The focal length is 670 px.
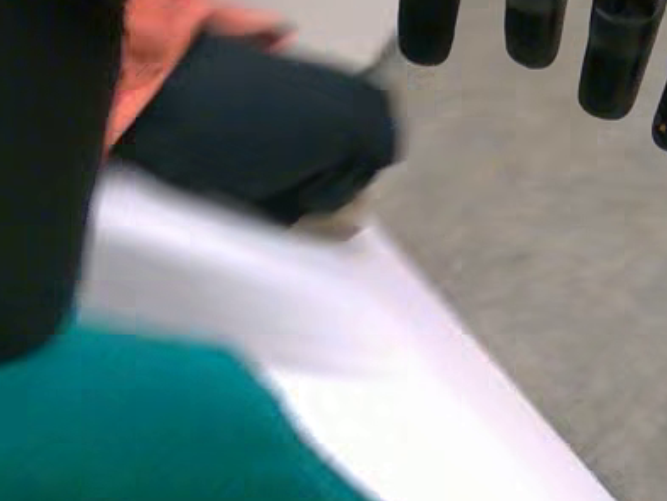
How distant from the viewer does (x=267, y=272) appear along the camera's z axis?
49.7cm

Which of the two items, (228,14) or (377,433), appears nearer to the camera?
(377,433)

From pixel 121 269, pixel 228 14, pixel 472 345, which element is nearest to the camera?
pixel 121 269

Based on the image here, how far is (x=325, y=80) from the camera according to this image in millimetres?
537

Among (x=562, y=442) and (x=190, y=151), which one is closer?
(x=190, y=151)

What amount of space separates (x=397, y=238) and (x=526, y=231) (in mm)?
176

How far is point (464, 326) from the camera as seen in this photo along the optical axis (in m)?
0.753

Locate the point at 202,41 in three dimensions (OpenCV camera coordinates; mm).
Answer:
(-93, -151, 510)

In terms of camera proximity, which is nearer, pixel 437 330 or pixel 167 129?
pixel 167 129

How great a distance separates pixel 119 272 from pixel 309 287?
18.6cm

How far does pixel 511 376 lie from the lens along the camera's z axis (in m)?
0.701

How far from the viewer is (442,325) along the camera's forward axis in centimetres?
69.8

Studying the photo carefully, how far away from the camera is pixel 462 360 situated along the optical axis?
0.640 meters

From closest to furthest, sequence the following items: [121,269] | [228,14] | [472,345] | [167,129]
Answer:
[121,269] < [167,129] < [228,14] < [472,345]

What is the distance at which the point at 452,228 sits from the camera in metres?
0.801

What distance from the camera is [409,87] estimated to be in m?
0.900

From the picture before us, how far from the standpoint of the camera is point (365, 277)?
0.655 m

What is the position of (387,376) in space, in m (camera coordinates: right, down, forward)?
(0.040, 0.092, 0.485)

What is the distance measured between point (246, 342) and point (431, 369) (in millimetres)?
221

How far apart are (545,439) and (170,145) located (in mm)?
421

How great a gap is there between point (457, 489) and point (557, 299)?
0.342 m

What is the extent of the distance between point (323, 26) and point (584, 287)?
466 millimetres

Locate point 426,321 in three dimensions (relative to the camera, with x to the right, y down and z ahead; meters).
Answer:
(0.095, 0.073, 0.670)
